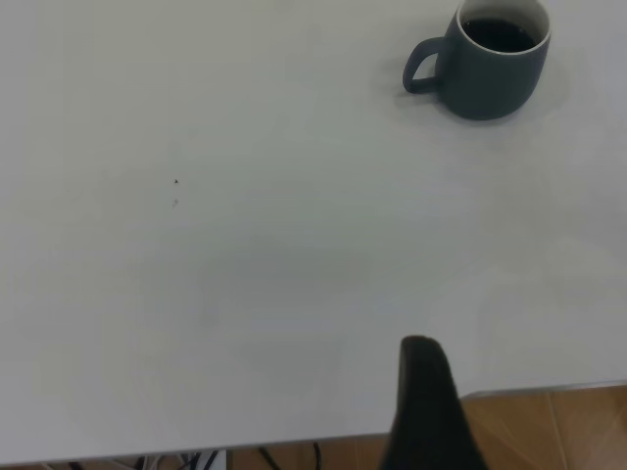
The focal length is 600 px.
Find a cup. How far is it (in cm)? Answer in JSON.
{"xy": [495, 80], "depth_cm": 51.9}
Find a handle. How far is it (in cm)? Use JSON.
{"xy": [432, 46], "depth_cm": 53.5}
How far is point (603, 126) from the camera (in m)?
0.571
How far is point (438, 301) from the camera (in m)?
0.497
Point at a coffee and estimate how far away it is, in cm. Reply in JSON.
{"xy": [497, 34], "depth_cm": 55.4}
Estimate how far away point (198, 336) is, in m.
0.487
